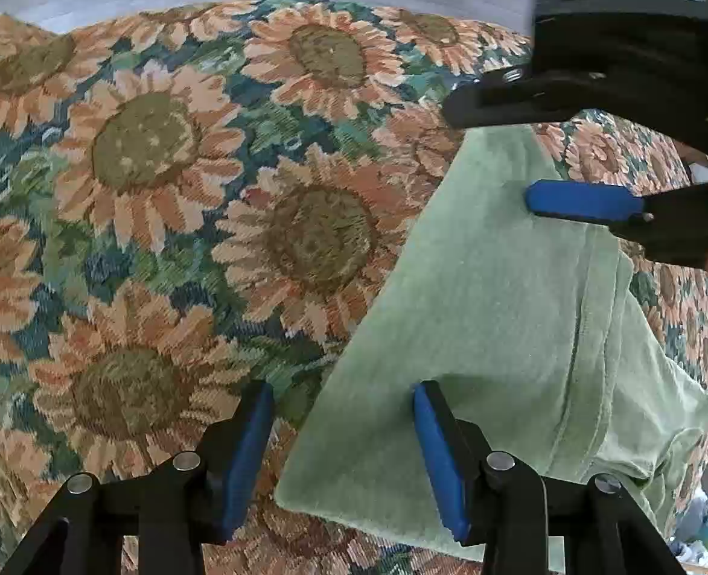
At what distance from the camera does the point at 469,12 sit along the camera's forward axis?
4.855ft

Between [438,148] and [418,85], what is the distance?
50mm

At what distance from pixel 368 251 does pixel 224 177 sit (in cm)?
7.7

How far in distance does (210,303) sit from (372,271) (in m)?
0.076

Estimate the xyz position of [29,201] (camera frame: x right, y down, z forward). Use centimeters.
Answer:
(-15.5, -4.2, 12.4)

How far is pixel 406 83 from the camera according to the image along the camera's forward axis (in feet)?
0.685

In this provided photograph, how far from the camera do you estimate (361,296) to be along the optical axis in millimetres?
172

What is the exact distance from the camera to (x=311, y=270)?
16.6cm

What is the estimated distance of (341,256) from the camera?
0.565 feet

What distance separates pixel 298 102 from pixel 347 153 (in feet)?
0.131

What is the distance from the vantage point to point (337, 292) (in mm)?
168

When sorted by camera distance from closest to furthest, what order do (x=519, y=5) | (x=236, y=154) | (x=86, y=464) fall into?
(x=86, y=464), (x=236, y=154), (x=519, y=5)

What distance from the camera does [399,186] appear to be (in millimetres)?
191

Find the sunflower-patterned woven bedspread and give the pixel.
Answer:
[156, 195]

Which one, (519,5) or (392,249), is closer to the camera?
(392,249)

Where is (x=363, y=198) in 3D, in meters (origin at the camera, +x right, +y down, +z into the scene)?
(0.005, -0.044, 0.182)

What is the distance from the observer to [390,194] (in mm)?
188

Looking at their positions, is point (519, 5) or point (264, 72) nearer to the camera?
point (264, 72)

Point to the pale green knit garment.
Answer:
(499, 314)
